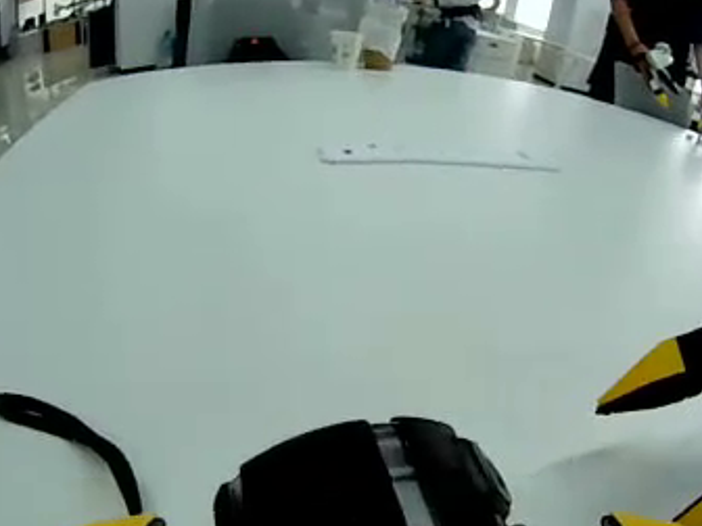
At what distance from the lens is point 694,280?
349 millimetres

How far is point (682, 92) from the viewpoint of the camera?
1145 mm

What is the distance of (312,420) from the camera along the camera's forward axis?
205mm

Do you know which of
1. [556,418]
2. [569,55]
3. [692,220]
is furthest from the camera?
[569,55]

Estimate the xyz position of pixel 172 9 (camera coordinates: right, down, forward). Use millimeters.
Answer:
(-2021, -2850, 4030)

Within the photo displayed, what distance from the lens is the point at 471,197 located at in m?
0.423

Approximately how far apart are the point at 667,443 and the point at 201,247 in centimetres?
34.3

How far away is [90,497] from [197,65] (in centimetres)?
105.3

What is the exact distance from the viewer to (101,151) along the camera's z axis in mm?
481

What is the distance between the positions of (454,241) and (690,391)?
22.2 centimetres

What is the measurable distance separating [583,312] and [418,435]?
0.236m

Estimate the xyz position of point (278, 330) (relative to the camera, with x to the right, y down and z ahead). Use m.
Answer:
(-0.042, 0.039, 0.254)

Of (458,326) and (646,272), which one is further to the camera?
(646,272)

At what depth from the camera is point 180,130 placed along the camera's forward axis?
53.3 centimetres

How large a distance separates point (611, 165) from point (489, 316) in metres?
0.487

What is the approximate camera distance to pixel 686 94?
1.149 metres

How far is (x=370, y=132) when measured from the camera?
1.810ft

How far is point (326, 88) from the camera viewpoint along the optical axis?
2.438ft

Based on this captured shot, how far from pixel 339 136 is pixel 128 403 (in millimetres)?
410

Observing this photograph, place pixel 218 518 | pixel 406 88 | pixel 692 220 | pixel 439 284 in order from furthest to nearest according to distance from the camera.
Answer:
pixel 406 88 > pixel 692 220 > pixel 439 284 > pixel 218 518

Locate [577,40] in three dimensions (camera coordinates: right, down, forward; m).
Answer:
(2.836, -3.031, 4.710)

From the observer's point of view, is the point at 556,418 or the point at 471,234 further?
the point at 471,234

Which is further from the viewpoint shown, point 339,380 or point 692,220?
point 692,220
